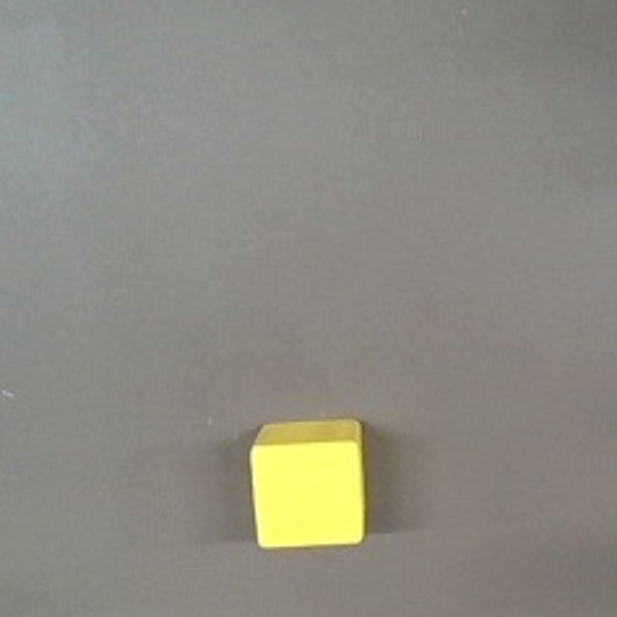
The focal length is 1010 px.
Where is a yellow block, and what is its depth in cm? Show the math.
Location: (305, 482)
Endpoints: (304, 423), (312, 545)
Size in the image = sqrt((312 - 304)^2 + (545 - 423)^2) = 122 px
True size: about 5.8 cm
Depth = focal length * true size / size in the image = 1010 * 5.8 / 122 = 48.0 cm
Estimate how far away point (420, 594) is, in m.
0.53
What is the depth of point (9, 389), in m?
0.50
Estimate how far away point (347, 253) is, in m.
0.49
